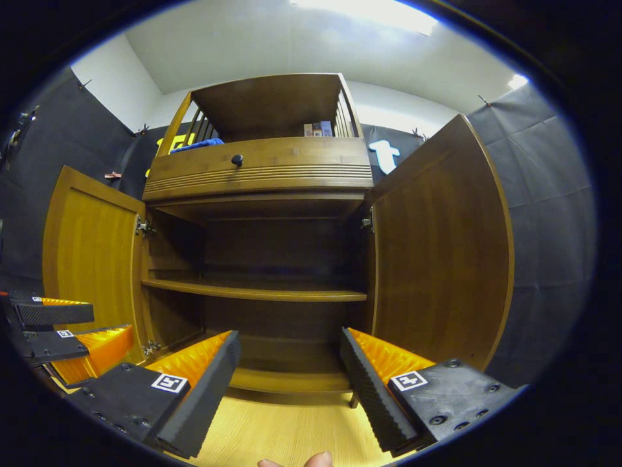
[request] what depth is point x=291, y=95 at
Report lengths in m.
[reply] About 0.672 m.
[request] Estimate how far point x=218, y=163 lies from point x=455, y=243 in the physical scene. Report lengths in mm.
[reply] About 481 mm.
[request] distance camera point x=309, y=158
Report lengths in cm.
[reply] About 42.8 cm.
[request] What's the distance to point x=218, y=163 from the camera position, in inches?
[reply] About 16.8 in.
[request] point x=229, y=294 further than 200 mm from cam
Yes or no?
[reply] Yes.
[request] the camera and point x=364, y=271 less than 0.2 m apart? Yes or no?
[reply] No.
